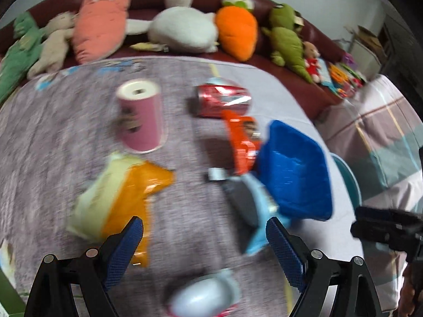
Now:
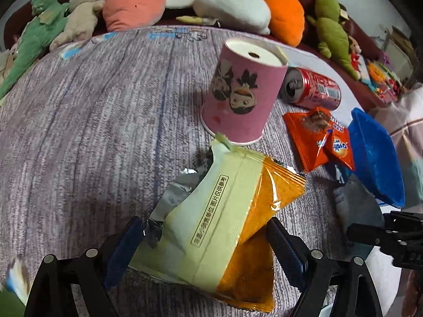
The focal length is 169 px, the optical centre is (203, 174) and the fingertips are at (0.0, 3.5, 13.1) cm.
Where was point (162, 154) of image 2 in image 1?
[95, 162]
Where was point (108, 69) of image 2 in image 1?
[69, 102]
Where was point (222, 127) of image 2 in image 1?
[127, 142]
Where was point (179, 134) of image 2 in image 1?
[106, 149]
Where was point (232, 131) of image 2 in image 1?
[134, 144]
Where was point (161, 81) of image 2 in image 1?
[101, 112]
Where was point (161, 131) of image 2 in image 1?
[96, 147]
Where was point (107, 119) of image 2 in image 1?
[65, 141]
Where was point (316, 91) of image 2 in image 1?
[215, 102]
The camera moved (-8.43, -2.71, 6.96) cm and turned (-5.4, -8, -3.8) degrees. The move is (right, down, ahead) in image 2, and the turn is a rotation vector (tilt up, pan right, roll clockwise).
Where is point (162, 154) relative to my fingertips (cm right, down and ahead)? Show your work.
Match in image 1: (95, 162)
Lens distortion: too large to triangulate
Estimated depth ≈ 14.7 cm
Right of the camera = (x - centre x) · depth / focal length = (162 - 203) · 14.7 / 169 = -3.6 cm
Down from the camera = (y - centre y) · depth / focal length = (154 - 174) · 14.7 / 169 = -1.7 cm
Offset = (right, down, depth) - fingertips = (-3.6, -1.7, 14.7) - (0.0, 3.5, 13.1) = (-3.6, -5.2, 1.6) cm
Would closing now pinch that exact spot? no
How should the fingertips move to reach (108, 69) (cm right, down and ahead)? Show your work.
Match in image 1: (69, 102)
Lens distortion: too large to triangulate
Estimated depth ≈ 19.4 cm
Right of the camera ≈ -14.7 cm
Down from the camera ≈ -16.2 cm
Offset = (right, down, depth) - fingertips = (-14.7, -16.2, 19.4) - (0.0, 3.5, 13.1) = (-14.7, -19.7, 6.3) cm
Would closing now pinch that exact spot? no
